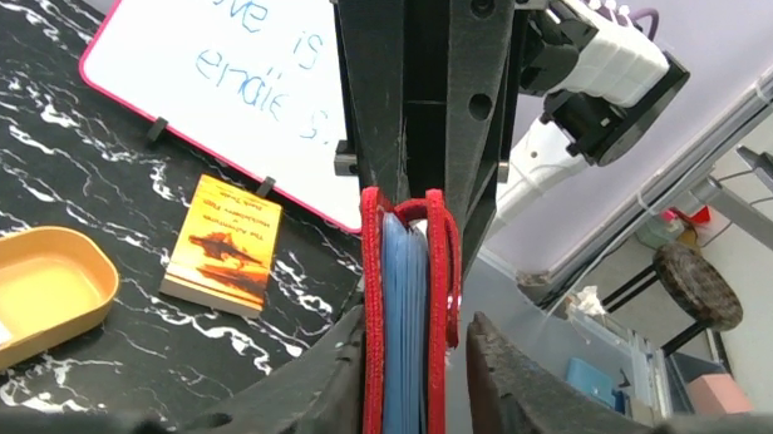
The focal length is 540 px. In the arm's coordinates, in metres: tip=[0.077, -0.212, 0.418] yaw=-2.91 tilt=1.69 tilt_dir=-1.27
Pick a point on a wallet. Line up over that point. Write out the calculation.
Wallet: pixel (410, 259)
Spot straight below the gripper: below the image
Offset right in the image ≈ -0.017 m
Offset up in the image ≈ -0.012 m (measured parallel to the ground, though from here the point appears above the landing spot)
Image right, in the arm's axes = (cos(yaw), sin(yaw)) = (cos(-2.91), sin(-2.91)) = (-0.973, -0.230)
Image up, in the arm's axes = (-sin(yaw), cos(yaw)) = (0.230, -0.973)
Move = offset right * image right + offset up * image up = -0.017 * (-0.973, -0.230) + (-0.012) * (0.230, -0.973) = (0.014, 0.016) m
New position = tip + move = (0.077, -0.212) + (0.014, 0.016) = (0.091, -0.196) m
Length of the move = sqrt(0.014^2 + 0.016^2) = 0.021 m
Already lined up (within 0.02 m)? 0.021 >= 0.02, so no
